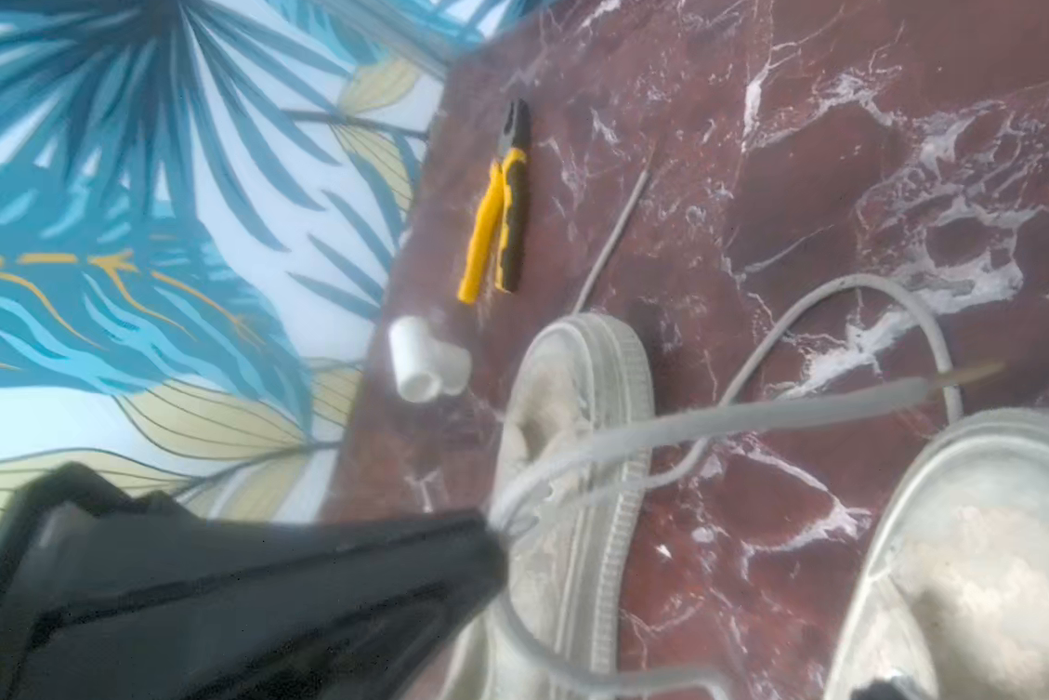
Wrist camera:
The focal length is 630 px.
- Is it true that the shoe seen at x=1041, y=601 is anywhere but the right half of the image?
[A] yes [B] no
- B
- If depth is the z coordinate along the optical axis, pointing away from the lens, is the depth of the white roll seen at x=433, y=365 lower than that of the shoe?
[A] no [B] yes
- A
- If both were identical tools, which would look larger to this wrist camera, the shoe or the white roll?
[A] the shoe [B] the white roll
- A
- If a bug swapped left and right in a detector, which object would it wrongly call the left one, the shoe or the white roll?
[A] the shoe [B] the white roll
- A
